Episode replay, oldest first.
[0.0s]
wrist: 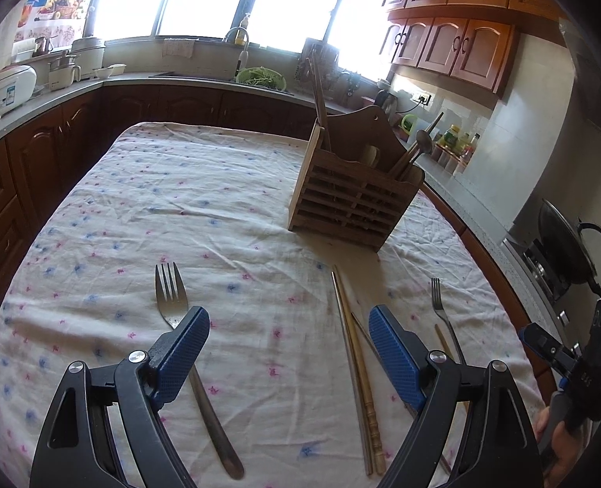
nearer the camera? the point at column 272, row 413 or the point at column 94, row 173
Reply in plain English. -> Pretty sure it's the point at column 272, row 413.
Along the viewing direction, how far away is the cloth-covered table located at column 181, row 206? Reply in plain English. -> I'd estimate 27.9 centimeters.
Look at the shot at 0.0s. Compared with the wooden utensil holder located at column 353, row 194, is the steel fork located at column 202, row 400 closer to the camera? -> Yes
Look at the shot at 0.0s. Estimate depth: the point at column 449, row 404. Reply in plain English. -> It's roughly 4.8 centimeters from the lens.
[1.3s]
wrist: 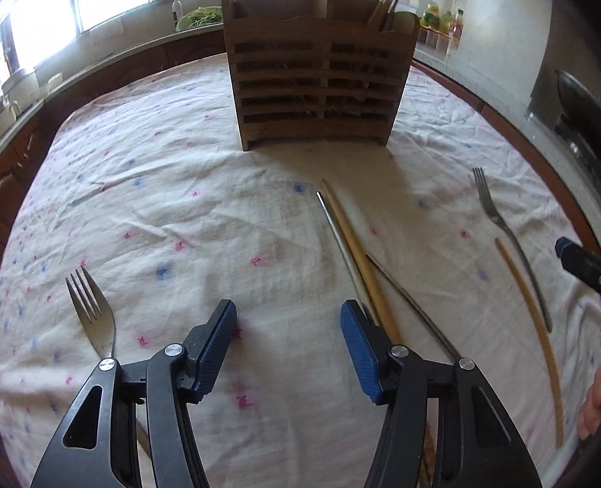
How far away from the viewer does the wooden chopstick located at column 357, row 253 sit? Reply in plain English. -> That's 14.3 centimeters.
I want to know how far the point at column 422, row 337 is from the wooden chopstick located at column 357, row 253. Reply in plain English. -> Straight line: 6.5 centimeters.
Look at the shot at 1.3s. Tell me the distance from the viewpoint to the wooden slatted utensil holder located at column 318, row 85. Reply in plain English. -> Maybe 15.7 centimeters.
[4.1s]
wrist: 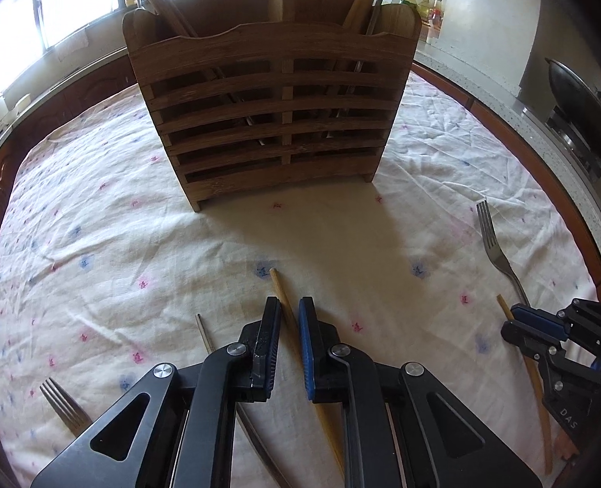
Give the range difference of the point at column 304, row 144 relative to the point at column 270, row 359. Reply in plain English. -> 6.0 centimeters behind.
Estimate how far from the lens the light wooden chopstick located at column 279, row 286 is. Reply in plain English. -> The camera is 13.1 centimeters from the light wooden chopstick located at column 279, row 286.
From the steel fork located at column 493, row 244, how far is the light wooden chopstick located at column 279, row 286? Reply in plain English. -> They're about 18.0 centimeters apart.
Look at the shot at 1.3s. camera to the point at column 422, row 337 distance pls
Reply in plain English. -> Somewhere near 11.7 centimeters.
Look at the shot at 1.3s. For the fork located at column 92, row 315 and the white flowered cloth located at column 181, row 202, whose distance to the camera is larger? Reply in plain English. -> The white flowered cloth sits farther back.
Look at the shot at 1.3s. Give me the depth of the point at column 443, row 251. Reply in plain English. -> Close to 15.0 centimeters.
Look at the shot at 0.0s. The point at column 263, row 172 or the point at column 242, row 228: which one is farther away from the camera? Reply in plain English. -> That's the point at column 263, row 172.
